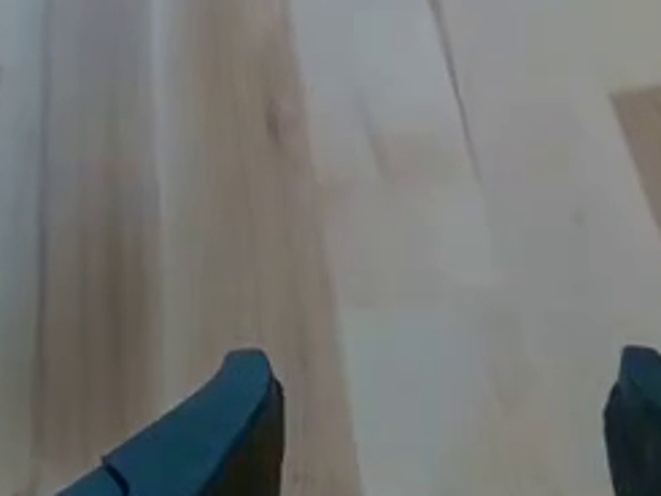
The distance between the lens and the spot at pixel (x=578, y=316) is 216 millimetres.
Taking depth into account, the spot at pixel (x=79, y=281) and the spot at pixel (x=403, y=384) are 90 millimetres apart.
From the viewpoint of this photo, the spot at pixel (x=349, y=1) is 277 millimetres away.
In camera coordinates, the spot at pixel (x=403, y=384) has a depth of 211 millimetres.
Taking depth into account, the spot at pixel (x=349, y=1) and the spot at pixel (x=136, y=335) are 126 millimetres apart.
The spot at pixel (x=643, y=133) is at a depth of 243 millimetres.
